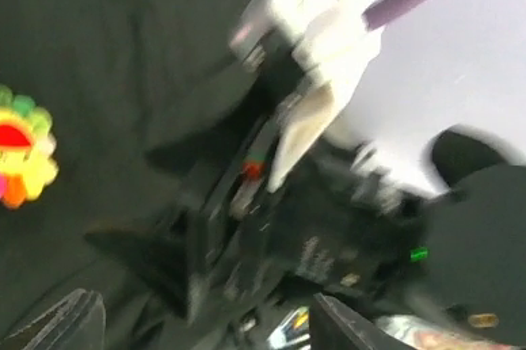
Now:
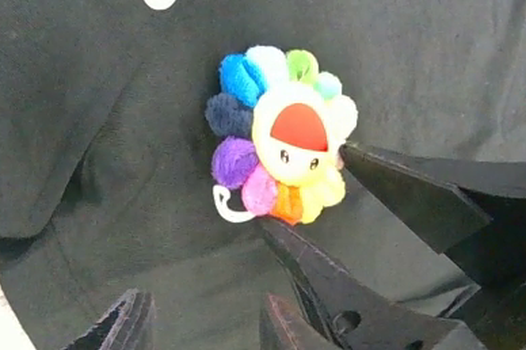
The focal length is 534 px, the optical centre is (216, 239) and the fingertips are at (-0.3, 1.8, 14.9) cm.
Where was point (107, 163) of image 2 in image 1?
out of view
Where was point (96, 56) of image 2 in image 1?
out of view
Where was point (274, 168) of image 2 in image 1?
out of view
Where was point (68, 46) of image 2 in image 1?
out of view
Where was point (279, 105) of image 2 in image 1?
out of view
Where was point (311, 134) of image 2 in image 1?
[18, 139]
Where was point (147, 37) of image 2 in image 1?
out of view
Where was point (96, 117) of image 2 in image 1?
out of view
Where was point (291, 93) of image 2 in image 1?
out of view
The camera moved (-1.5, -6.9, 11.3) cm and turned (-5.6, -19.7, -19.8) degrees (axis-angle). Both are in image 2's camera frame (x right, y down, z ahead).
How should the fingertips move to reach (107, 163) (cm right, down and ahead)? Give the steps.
Same point in image 1: out of view, so can't triangulate
Depth ≈ 17.8 cm
Right of the camera = (x - centre x) · depth / focal length = (107 - 216) · 17.8 / 534 = -3.6 cm
Down from the camera = (y - centre y) · depth / focal length = (163 - 239) · 17.8 / 534 = -2.5 cm
Offset = (right, down, depth) - fingertips = (-3.6, -2.5, 17.8) - (-0.3, 1.8, 14.9) = (-3.3, -4.3, 2.9) cm
Between the fingers? no
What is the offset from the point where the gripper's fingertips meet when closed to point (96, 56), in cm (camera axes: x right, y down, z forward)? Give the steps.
Same point in image 1: out of view, so can't triangulate
Depth ≈ 16.3 cm
Right of the camera = (x - centre x) · depth / focal length = (96 - 216) · 16.3 / 534 = -3.7 cm
Down from the camera = (y - centre y) · depth / focal length = (56 - 239) · 16.3 / 534 = -5.6 cm
Offset = (right, down, depth) - fingertips = (-3.7, -5.6, 16.3) - (-0.3, 1.8, 14.9) = (-3.4, -7.4, 1.4) cm
Between the fingers? no
